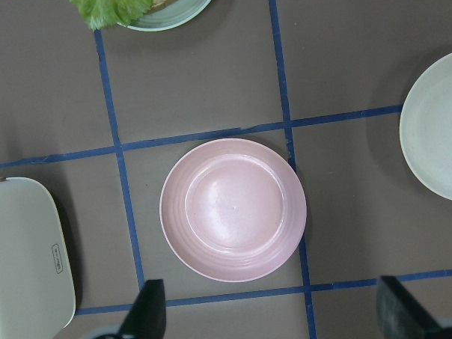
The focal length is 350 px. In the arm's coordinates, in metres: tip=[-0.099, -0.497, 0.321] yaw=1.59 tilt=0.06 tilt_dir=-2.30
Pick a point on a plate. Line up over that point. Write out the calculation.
Plate: pixel (233, 202)
Where the gripper would land: (263, 184)
Error right in the picture ≈ -0.043 m
Error up in the picture ≈ -0.025 m
Picture right, in the arm's axes = (cos(yaw), sin(yaw)) = (cos(1.59), sin(1.59)) = (-0.019, 1.000)
Picture up, in the arm's axes = (-sin(yaw), cos(yaw)) = (-1.000, -0.019)
Move = error right × picture right + error up × picture up = -0.043 × (-0.019, 1.000) + (-0.025) × (-1.000, -0.019) = (0.026, -0.043) m
New position = tip + move = (-0.099, -0.497) + (0.026, -0.043) = (-0.073, -0.540) m
Length of the move = √(0.026² + (-0.043)²) = 0.050 m
Lined up before moving (within 0.02 m)? 0.050 ≥ 0.02, so no
